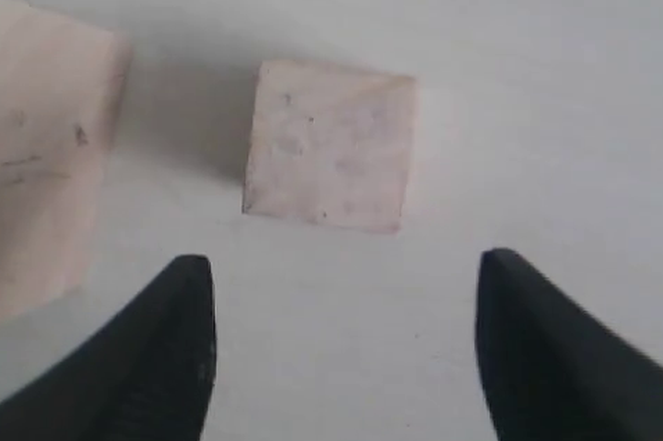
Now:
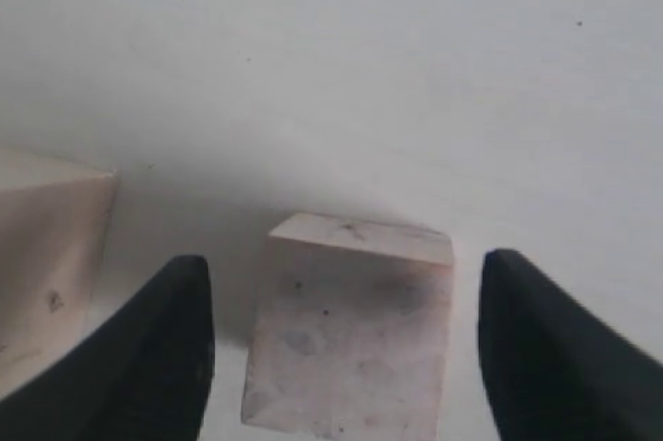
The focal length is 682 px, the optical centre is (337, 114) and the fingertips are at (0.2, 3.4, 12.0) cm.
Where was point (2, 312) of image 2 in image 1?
[39, 125]
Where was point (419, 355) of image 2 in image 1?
[388, 152]
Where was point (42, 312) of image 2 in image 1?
[70, 140]
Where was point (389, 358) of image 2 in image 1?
[363, 155]
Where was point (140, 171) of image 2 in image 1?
[150, 42]
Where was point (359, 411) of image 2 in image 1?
[339, 199]
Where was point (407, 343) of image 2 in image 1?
[378, 142]
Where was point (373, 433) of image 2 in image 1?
[351, 217]
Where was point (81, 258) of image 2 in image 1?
[100, 108]
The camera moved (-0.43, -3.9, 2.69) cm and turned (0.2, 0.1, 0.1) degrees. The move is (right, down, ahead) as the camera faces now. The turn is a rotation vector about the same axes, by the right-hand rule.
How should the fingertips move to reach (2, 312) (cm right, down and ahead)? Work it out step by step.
Same point in image 1: (39, 125)
Lens distortion: small
Corrected for the turn = (39, 125) rotated by (-0.2, -0.1, -0.1) degrees = (38, 128)
Disparity in y = 128 − 312 = -184 px
Pixels from centre = 128 − 114 = 14 px
Depth = (focal length × move down − pixels from centre × move ahead) / disparity = (682 × (-3.9) − 14 × 2.69) / (-184) = (-2659.8 − 37.66) / (-184) = -2697.46 / (-184) = 14.7 cm
Right of the camera = (x − centre x) × depth / focal length = (2 − 337) × 14.7 / 682 = -7.2 cm
Down from the camera = (y − centre y) × depth / focal length = (312 − 114) × 14.7 / 682 = 4.3 cm
Offset = (right, down, depth) − fingertips = (-7.2, 4.3, 14.7) − (0.2, 3.4, 12.0) = (-7.4, 0.9, 2.7) cm
If I closed now, would that point be between the fingertips? no
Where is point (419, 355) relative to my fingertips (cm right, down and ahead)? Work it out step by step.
Same point in image 1: (388, 152)
Lens distortion: small
Corrected for the turn = (388, 152) rotated by (-0.2, -0.1, -0.1) degrees = (387, 154)
Disparity in y = 154 − 355 = -201 px
Pixels from centre = 154 − 114 = 40 px
Depth = (focal length × move down − pixels from centre × move ahead) / disparity = (682 × (-3.9) − 40 × 2.69) / (-201) = (-2659.8 − 107.6) / (-201) = -2767.4 / (-201) = 13.8 cm
Right of the camera = (x − centre x) × depth / focal length = (419 − 337) × 13.8 / 682 = 1.7 cm
Down from the camera = (y − centre y) × depth / focal length = (355 − 114) × 13.8 / 682 = 4.9 cm
Offset = (right, down, depth) − fingertips = (1.7, 4.9, 13.8) − (0.2, 3.4, 12.0) = (1.5, 1.5, 1.8) cm
If I closed now, would that point be between the fingertips? no
